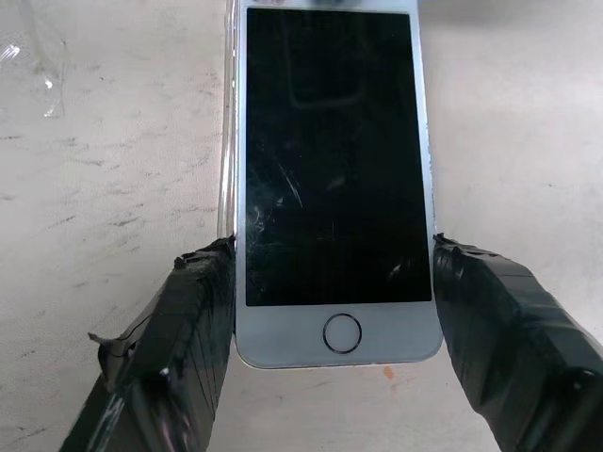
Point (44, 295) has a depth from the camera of 99 mm.
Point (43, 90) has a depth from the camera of 104 mm.
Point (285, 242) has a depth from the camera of 99 mm.
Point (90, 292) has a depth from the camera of 101 mm.
